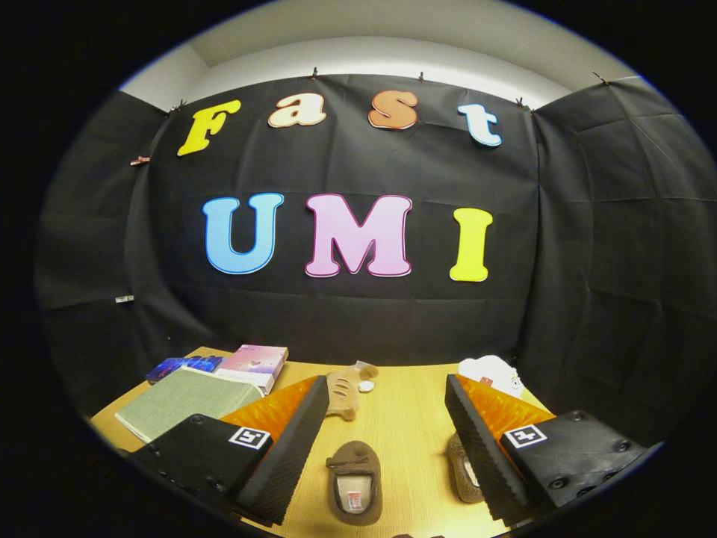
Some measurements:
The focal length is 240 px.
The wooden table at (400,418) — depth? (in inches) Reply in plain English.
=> The distance between the lens and the wooden table at (400,418) is 17.9 in.
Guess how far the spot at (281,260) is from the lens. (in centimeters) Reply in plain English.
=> From the lens, the spot at (281,260) is about 82.2 cm away.
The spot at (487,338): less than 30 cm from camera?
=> No
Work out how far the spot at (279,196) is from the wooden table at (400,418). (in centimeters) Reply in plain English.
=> The Euclidean distance from the spot at (279,196) to the wooden table at (400,418) measures 85.0 cm.
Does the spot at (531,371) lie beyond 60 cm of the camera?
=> Yes
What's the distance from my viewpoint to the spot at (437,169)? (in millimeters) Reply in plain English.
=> From where the picture was taken, the spot at (437,169) is about 795 mm away.
